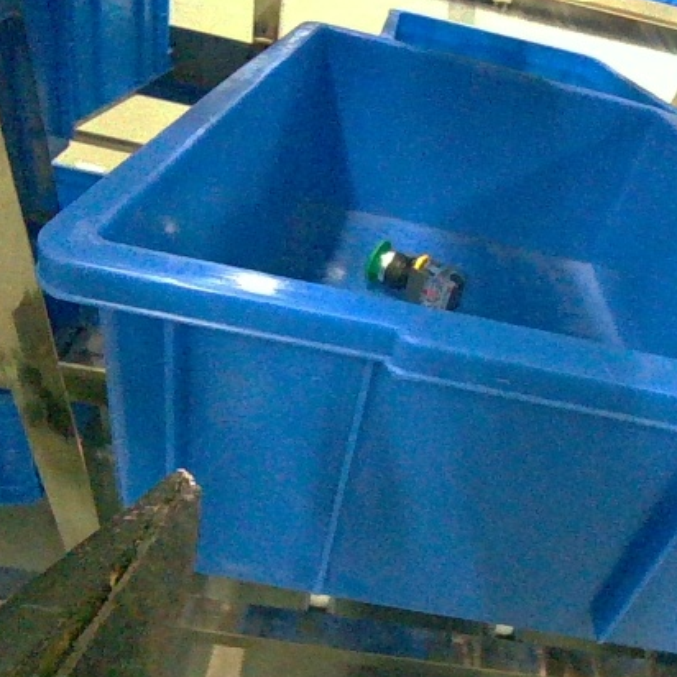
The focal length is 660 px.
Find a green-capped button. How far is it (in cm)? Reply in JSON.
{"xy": [413, 275], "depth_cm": 52.6}
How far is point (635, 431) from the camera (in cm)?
23.4
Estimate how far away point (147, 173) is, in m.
0.248
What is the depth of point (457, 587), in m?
0.294
